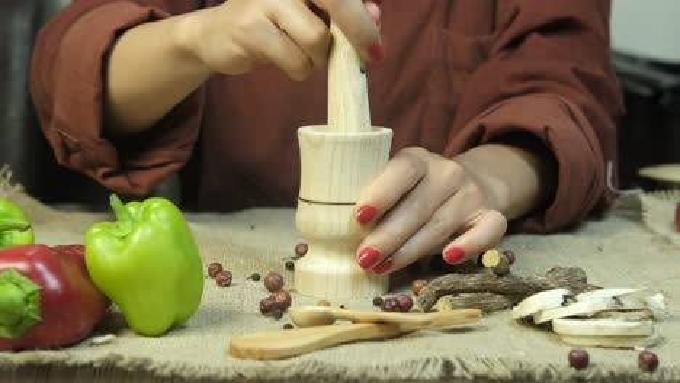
The range from the camera to the green bell pepper at (x=147, y=264) is 112.1 cm.
As far as I can tell, the wooden utensil at (x=333, y=335) is 109.4 cm from the camera.
The estimated length of the wooden utensil at (x=333, y=335) is 16.5 cm.
A gripper closing on the wooden pestle needs an opening of about 2.9 cm.
